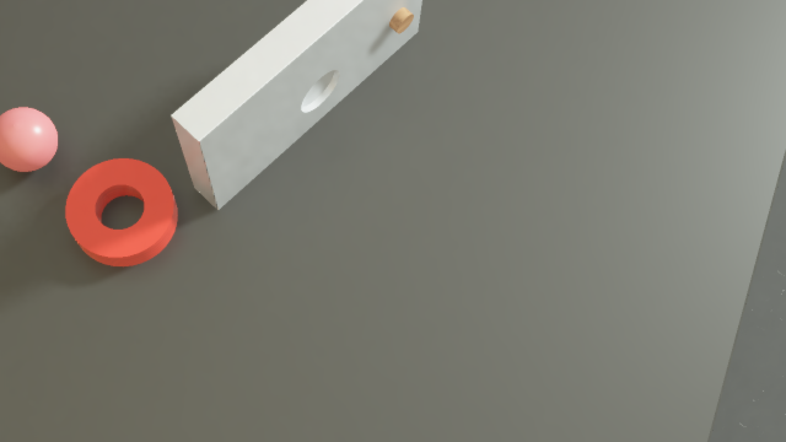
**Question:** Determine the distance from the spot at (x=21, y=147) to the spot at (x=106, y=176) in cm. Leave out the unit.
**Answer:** 5.6

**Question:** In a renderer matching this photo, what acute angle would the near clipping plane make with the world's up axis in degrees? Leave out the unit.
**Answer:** 69

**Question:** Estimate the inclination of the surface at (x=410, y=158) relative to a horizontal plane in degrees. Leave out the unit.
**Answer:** 0

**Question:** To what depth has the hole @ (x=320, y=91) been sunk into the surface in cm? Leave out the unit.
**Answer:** 0.5

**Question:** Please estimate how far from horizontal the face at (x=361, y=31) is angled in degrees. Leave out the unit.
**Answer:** 90

